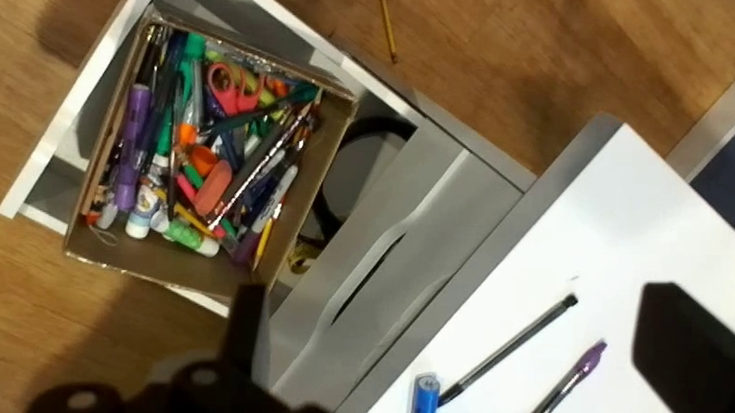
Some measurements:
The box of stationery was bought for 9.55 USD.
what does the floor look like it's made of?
wood or wood laminate
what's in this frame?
An open drawer holding a box packed with pens, pencils, scissors and other stationery, next to a white tabletop with a few writing or painting tools on it, all above a wood-look floor.
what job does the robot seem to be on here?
Probably moving stationery between the tabletop and the drawer.
Tell me which of the pencil at (x=384, y=9) and the brown cardboard box at (x=180, y=264) sits nearer to the lens.
the brown cardboard box
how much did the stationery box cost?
9.55 USD
distance the spot at pixel (x=497, y=313) and the orange-pink eraser at (x=213, y=187)
around 299 mm
